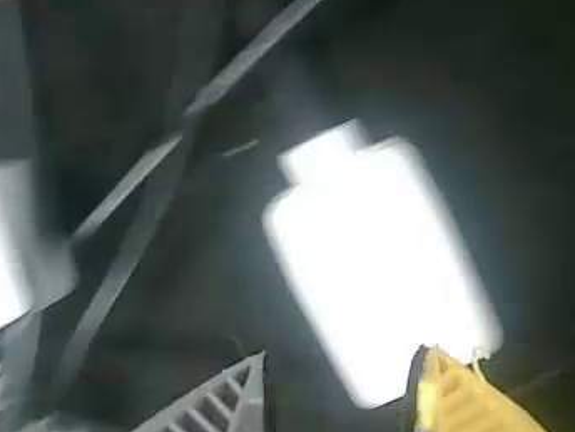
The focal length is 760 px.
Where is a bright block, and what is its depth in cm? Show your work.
Pixel: (378, 268)
Endpoints: (296, 298), (453, 220)
Apparent size = √((453 - 296)² + (298 - 220)²) = 175 px
Physical size ≈ 3.9 cm
Distance = focal length × physical size / apparent size = 760 × 3.9 / 175 = 16.9 cm
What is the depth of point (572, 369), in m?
0.177
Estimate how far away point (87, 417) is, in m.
0.181
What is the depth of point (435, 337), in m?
0.174
